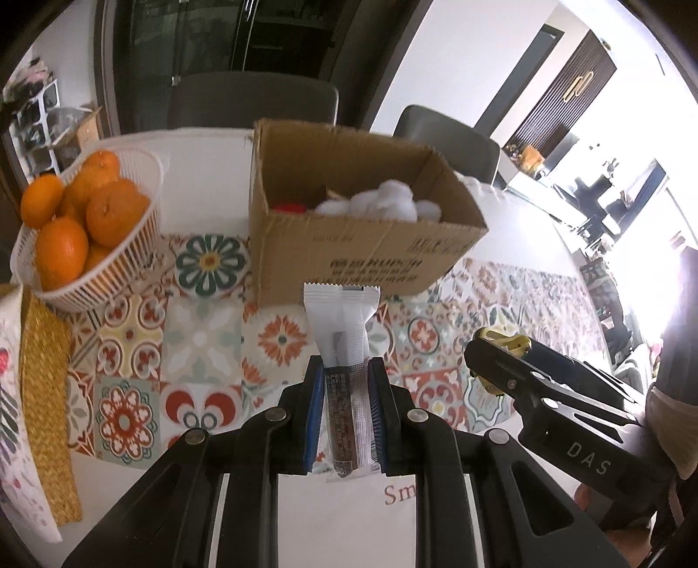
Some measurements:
Tell me whether pixel x=428, y=295 is closer to the camera than pixel x=409, y=438. Return a boolean. Answer: False
Find the distance between pixel x=456, y=157 and the camera. Answer: 63.5 cm.
Give me the depth of pixel x=409, y=212. Answer: 25.4 cm.
Kindly provide the distance between pixel x=297, y=481 and pixel x=456, y=157. Answer: 79.8 cm.
